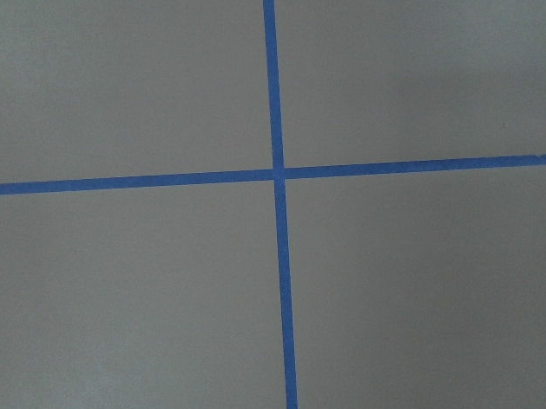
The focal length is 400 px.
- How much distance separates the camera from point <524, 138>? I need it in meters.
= 0.366
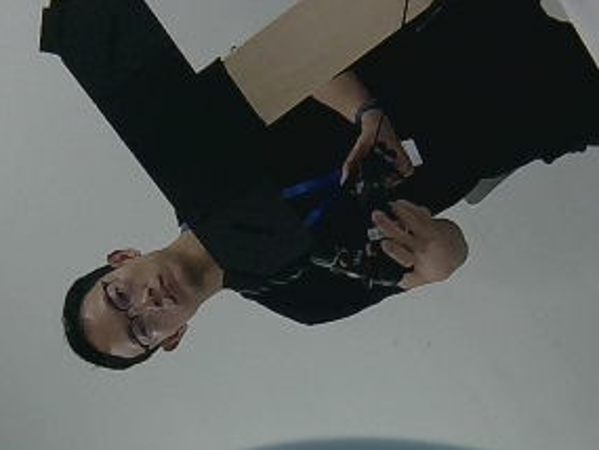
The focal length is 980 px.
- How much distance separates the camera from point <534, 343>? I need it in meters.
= 2.636
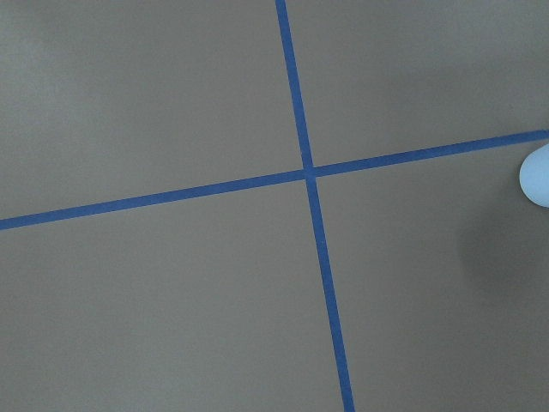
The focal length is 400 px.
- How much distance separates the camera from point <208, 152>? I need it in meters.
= 0.397
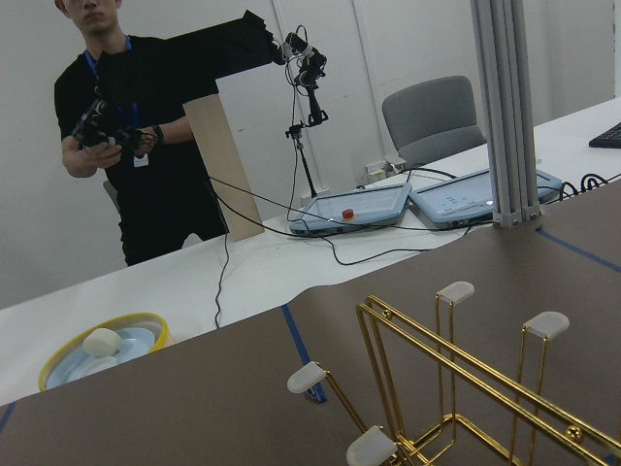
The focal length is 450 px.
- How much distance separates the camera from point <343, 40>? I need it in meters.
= 2.474
